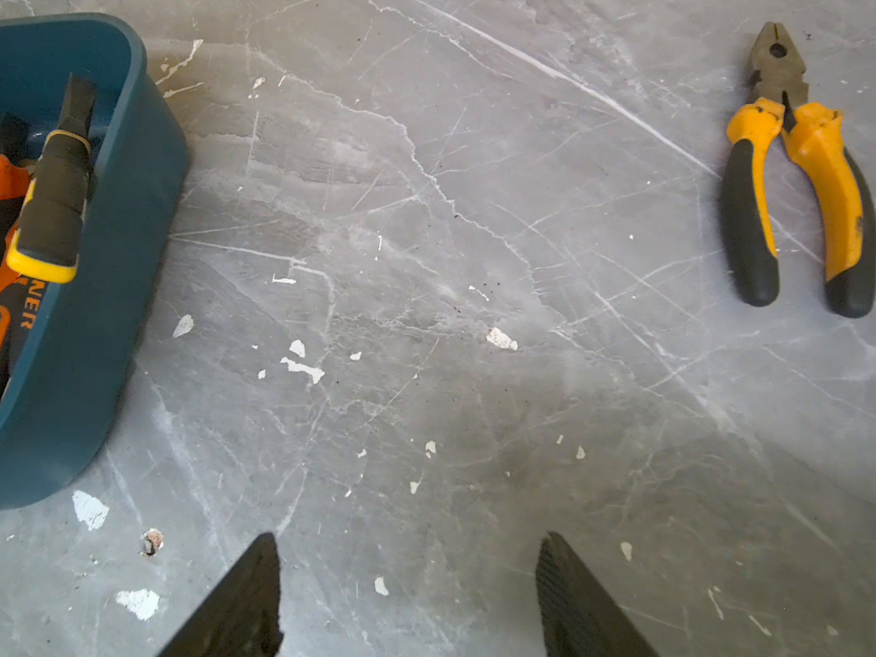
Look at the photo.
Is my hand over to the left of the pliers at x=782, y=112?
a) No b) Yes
b) Yes
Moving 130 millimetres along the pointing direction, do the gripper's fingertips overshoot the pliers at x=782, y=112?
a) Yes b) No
b) No
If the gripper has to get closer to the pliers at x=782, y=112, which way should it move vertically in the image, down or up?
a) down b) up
b) up
